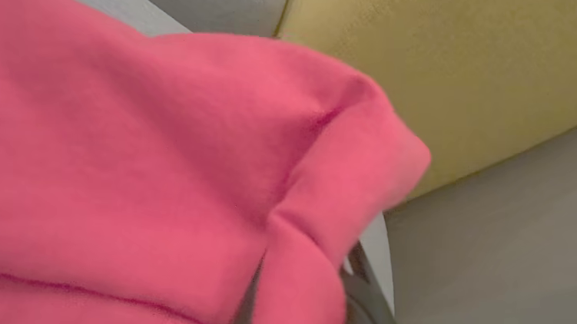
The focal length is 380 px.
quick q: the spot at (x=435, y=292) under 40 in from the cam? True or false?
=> true
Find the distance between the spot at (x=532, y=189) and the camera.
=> 18.0 in
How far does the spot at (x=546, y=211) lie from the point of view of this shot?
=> 17.0 in
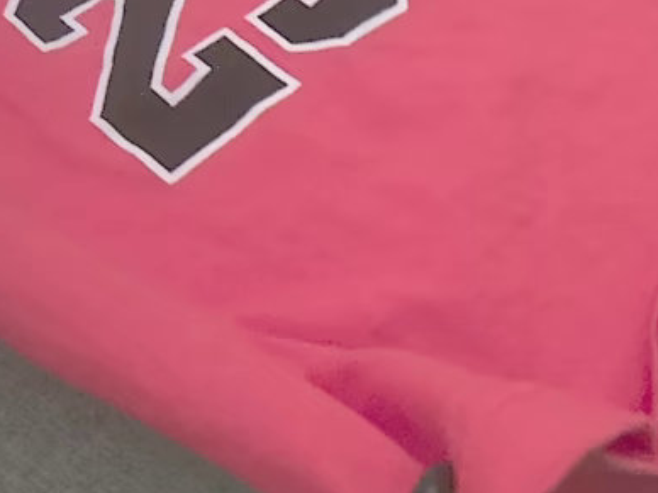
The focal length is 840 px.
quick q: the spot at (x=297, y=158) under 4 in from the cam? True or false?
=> false
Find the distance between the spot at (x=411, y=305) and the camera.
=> 7.2 in
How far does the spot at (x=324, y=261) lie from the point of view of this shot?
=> 7.6 in
